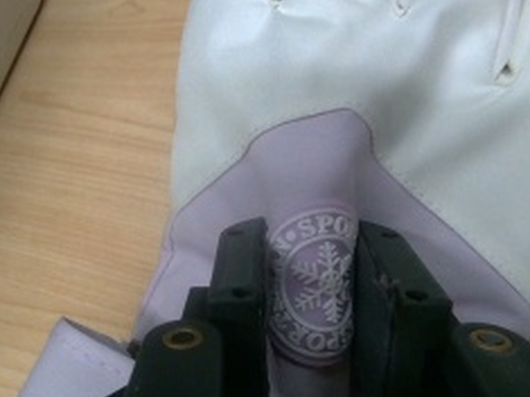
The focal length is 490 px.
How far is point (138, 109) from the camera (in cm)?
22.2
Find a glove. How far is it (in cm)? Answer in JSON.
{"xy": [398, 95], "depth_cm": 12.1}
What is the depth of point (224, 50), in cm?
12.6
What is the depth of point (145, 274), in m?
0.190
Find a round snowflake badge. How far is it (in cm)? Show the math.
Pixel: (314, 240)
Edges: (313, 213), (313, 362)
Apparent size = 362 - 213 = 149 px
True size ≈ 2.9 cm
Depth = focal length × true size / apparent size = 490 × 2.9 / 149 = 9.5 cm
